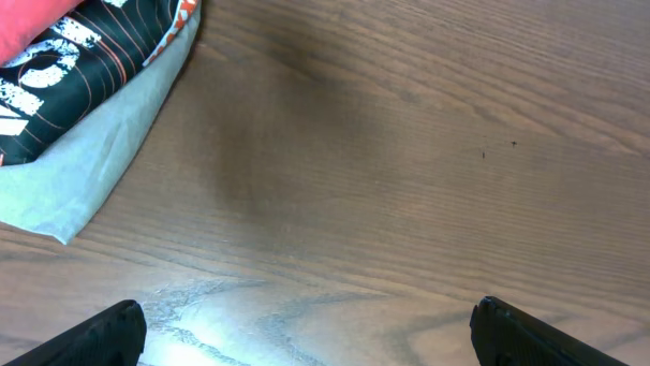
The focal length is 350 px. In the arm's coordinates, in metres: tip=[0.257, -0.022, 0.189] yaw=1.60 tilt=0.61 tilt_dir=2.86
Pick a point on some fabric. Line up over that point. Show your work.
Fabric: at (88, 54)
Going straight down, the gripper lands at: (257, 262)
Error right in the picture ≈ -0.117 m
Error up in the picture ≈ 0.138 m
Picture right, in the arm's axes = (cos(yaw), sin(yaw)) = (cos(1.60), sin(1.60)) = (-0.029, 1.000)
Picture up, in the arm's axes = (-sin(yaw), cos(yaw)) = (-1.000, -0.029)
Move = error right * picture right + error up * picture up = -0.117 * (-0.029, 1.000) + 0.138 * (-1.000, -0.029) = (-0.135, -0.121) m
New position = tip + move = (0.257, -0.022) + (-0.135, -0.121) = (0.122, -0.143) m
Length of the move = sqrt((-0.135)^2 + (-0.121)^2) = 0.181 m
Lined up to begin with (within 0.02 m)? 0.181 >= 0.02, so no
